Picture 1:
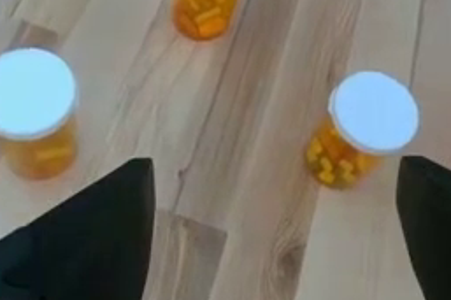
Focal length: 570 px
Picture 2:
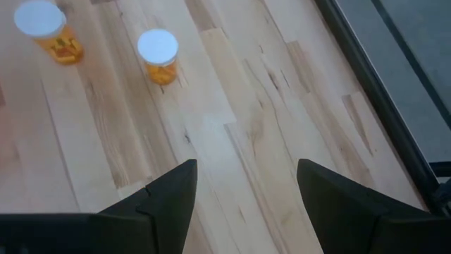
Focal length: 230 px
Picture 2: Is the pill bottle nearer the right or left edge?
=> left
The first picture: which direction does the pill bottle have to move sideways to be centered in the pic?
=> left
